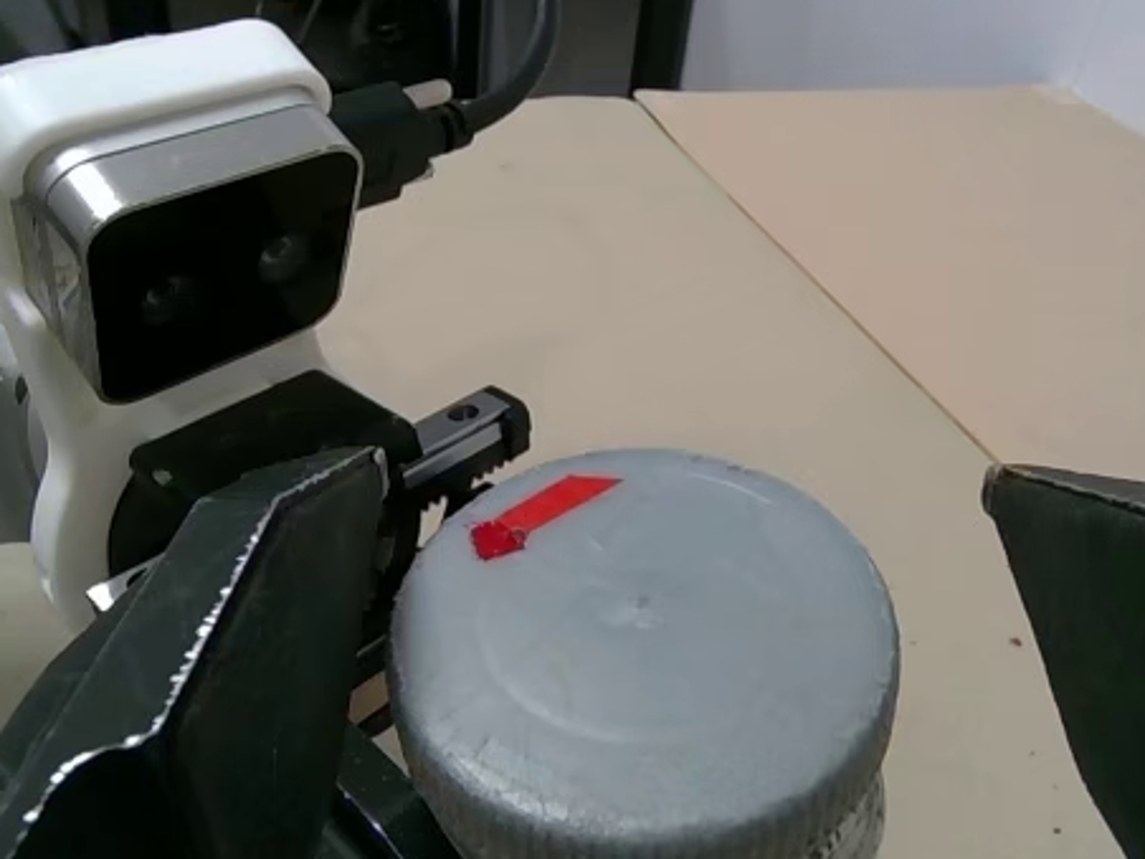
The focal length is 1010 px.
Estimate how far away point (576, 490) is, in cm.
10.6
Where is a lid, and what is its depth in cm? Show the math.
Pixel: (654, 670)
Opposite edges: (389, 671), (893, 721)
Apparent span = √((893 − 389)² + (721 − 671)²) = 506 px
Actual span ≈ 4.4 cm
Depth = focal length × actual span / apparent span = 1010 × 4.4 / 506 = 8.8 cm
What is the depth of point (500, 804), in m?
0.078
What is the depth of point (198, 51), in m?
0.140
